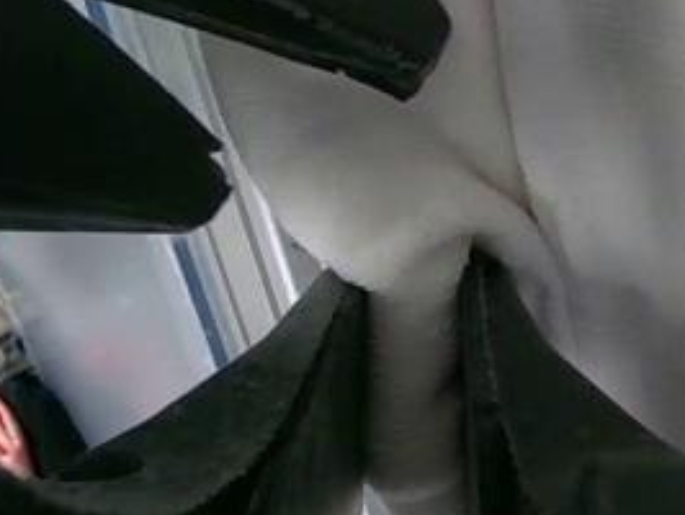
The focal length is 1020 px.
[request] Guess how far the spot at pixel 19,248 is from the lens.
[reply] 571 millimetres
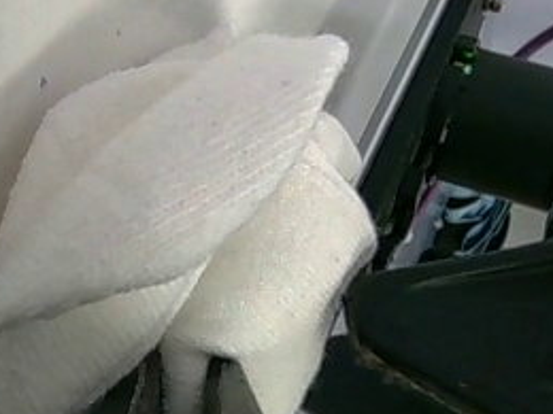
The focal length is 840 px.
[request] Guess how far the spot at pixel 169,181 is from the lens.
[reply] 103 millimetres
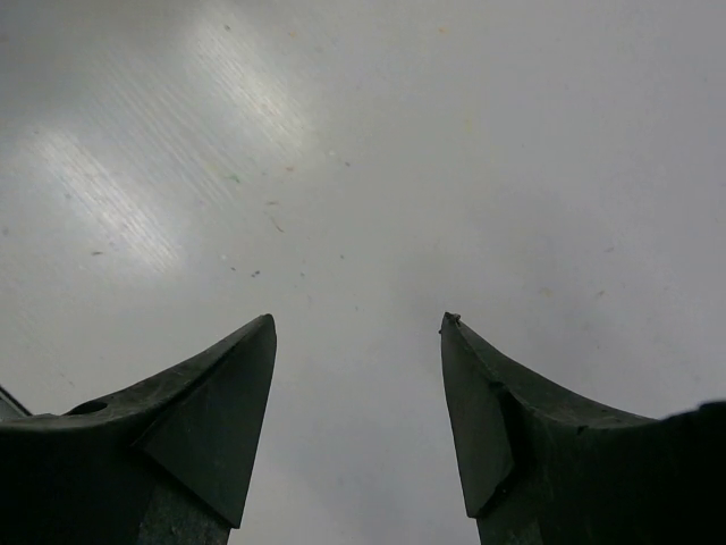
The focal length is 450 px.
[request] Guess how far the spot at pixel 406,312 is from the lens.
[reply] 339 millimetres
